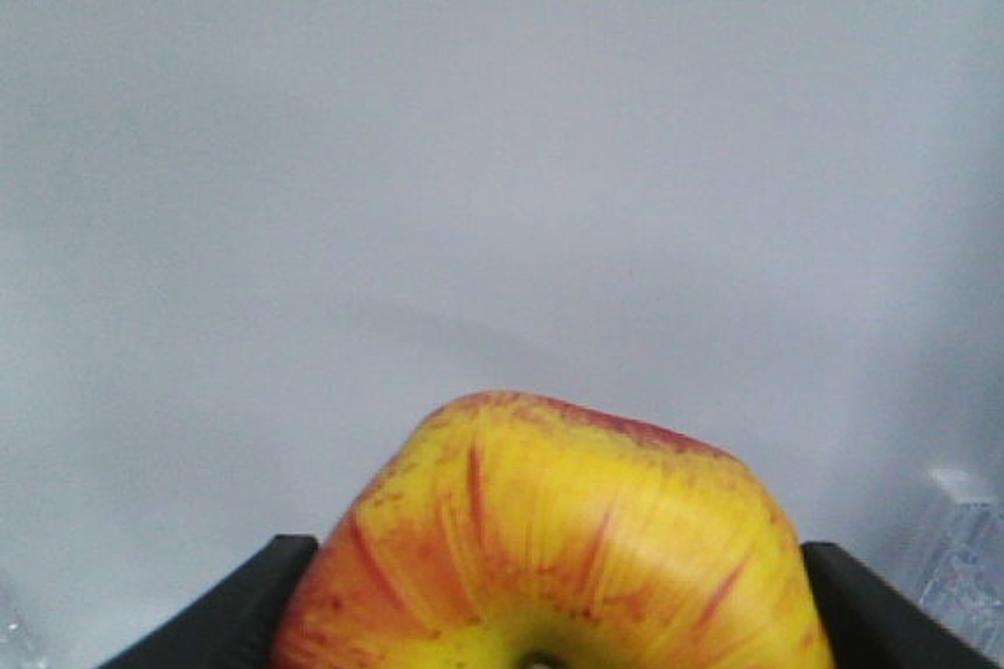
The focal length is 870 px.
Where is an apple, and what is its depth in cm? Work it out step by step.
Position in the image: (552, 631)
Opposite edges: (285, 612), (815, 612)
Size in the image = 815 - 285 = 530 px
Real size ≈ 6.0 cm
Distance = focal length * real size / size in the image = 870 * 6.0 / 530 = 9.8 cm
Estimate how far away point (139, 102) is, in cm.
16.8
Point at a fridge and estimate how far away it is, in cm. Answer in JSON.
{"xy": [804, 232], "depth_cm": 17.9}
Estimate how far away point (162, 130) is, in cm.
17.0
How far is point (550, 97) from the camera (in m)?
0.167
